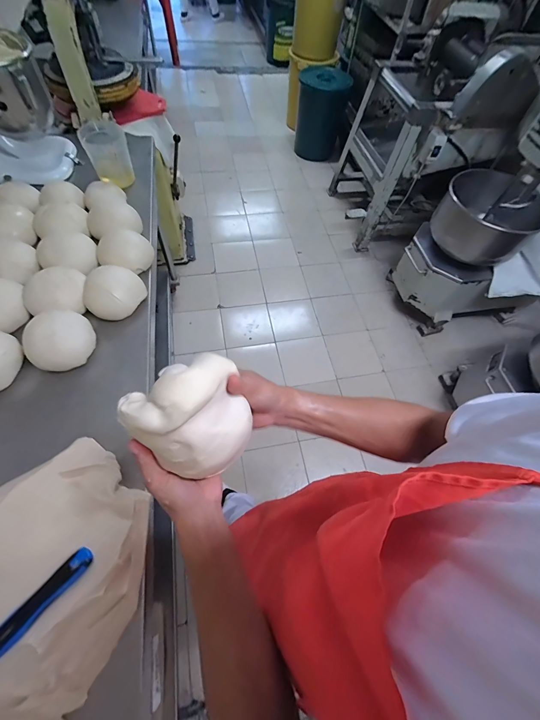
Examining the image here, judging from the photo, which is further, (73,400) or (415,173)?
(415,173)

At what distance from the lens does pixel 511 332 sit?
74.33 inches

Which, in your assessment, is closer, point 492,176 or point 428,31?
point 492,176

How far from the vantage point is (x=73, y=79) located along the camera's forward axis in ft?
3.622

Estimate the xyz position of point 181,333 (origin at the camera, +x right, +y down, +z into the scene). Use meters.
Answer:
(-0.521, -0.158, 1.703)

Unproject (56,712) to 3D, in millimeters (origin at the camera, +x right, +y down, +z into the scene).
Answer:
(-318, 527, 432)

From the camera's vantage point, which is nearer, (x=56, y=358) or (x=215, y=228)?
(x=56, y=358)

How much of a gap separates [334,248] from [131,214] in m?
1.579

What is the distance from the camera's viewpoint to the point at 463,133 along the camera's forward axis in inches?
61.46

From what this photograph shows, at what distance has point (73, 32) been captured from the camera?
103.6 cm

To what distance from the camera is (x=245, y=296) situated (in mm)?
1894

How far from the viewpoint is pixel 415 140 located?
1563 mm

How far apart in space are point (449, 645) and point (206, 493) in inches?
10.30

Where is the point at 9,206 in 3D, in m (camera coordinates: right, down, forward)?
(-0.780, -0.460, 0.867)

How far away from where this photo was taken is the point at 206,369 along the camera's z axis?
0.965 feet

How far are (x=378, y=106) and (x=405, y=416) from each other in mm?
2419

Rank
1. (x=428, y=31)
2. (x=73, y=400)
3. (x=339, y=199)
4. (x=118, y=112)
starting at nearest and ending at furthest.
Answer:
(x=73, y=400) < (x=118, y=112) < (x=428, y=31) < (x=339, y=199)

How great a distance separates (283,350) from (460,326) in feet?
3.945

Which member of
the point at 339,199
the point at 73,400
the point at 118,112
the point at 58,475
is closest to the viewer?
the point at 58,475

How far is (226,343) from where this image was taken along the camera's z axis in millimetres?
1712

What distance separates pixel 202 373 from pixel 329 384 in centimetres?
139.6

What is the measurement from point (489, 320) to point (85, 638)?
7.668ft

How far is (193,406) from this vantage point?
27.1cm
